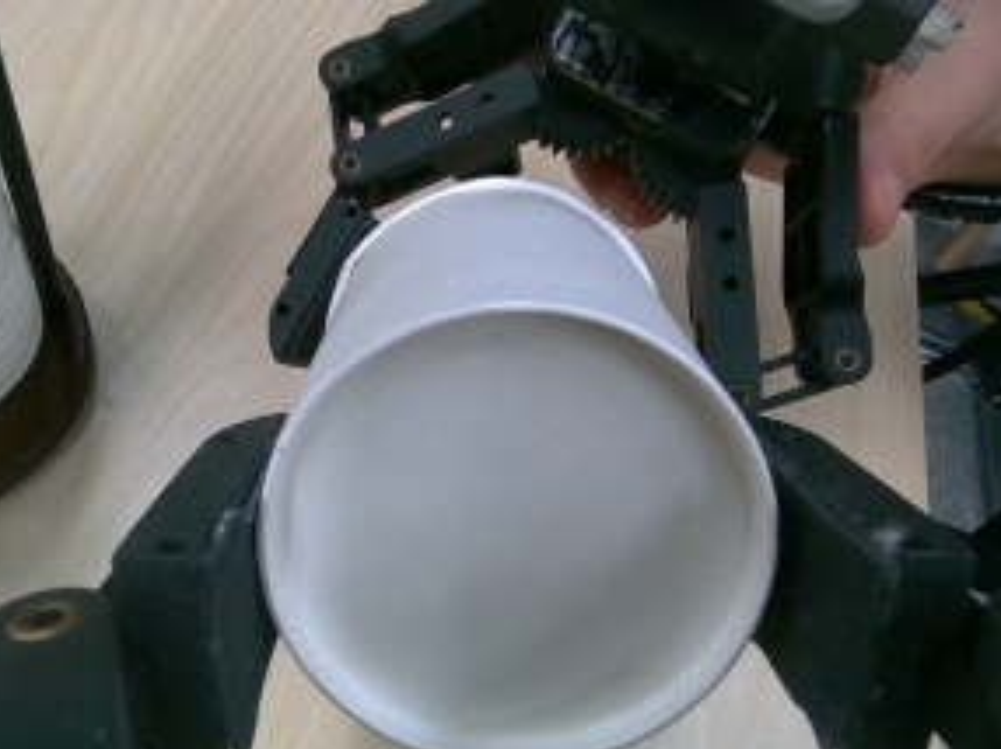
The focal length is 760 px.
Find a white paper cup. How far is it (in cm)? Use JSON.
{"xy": [519, 516], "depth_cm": 8.0}
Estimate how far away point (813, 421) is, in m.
0.294
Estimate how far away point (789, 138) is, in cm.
16.2
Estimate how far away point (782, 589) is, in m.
0.084
